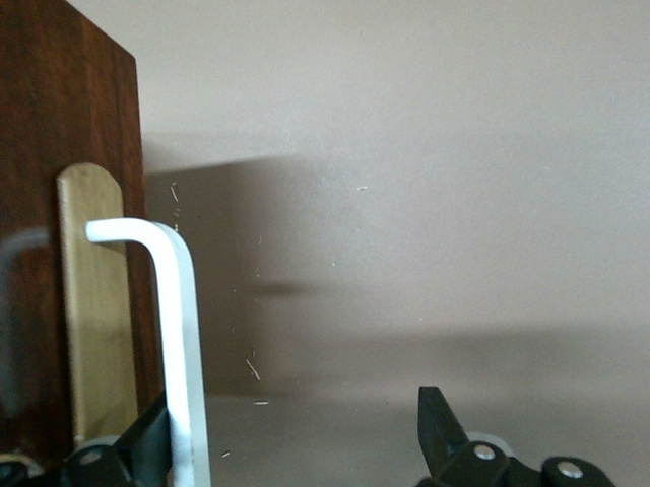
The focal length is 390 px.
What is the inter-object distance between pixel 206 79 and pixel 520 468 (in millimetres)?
295

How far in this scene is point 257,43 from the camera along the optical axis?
28.1 centimetres

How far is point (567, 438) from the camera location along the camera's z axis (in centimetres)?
24.7

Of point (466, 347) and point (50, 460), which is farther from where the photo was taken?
point (466, 347)

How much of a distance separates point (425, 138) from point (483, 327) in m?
0.13

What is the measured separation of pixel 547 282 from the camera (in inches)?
9.79

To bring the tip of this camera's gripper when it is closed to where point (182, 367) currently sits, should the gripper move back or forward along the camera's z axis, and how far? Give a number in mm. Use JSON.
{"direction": "back", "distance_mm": 34}

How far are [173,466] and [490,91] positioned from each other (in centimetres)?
26.6

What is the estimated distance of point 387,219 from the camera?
26.6 centimetres

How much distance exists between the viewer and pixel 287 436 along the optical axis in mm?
277

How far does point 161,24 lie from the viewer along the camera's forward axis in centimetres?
29.4

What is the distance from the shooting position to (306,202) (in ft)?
0.90

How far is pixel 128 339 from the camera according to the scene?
0.15 m

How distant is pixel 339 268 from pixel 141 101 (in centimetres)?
19.6

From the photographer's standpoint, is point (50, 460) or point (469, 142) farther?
point (469, 142)

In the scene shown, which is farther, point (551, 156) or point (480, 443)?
point (551, 156)

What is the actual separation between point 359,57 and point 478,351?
21.4 cm

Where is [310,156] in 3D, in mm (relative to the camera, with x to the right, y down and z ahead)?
(-12, -64, 275)

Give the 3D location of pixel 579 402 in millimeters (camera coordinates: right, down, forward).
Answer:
(158, 97, 246)

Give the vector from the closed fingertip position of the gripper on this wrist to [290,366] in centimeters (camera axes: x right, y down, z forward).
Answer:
(-1.6, 2.2, 11.3)

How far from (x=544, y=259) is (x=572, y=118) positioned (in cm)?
9.1

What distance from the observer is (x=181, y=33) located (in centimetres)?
29.1

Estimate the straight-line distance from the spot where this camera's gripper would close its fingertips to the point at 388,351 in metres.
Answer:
0.11

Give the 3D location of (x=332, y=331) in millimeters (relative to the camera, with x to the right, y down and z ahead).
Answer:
(3, 58, 272)

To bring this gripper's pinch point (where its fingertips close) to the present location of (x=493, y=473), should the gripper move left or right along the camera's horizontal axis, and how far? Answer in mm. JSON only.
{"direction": "right", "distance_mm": 51}
